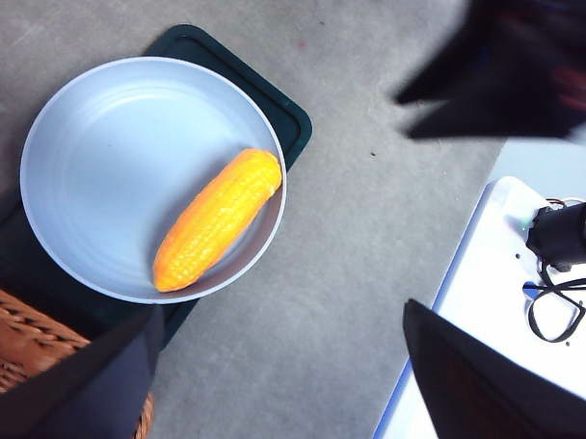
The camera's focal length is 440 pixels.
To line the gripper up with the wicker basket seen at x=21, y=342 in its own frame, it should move 16.5 centimetres left and 10.4 centimetres down.
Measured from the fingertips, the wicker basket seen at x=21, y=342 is 23.1 centimetres away.
